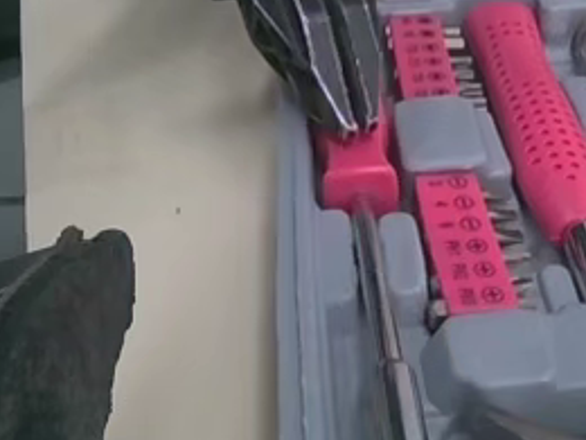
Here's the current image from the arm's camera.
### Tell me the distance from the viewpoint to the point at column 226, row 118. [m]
Its depth is about 0.259 meters.

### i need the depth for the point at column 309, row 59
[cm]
About 23.0 centimeters.

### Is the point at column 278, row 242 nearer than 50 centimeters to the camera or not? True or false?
true

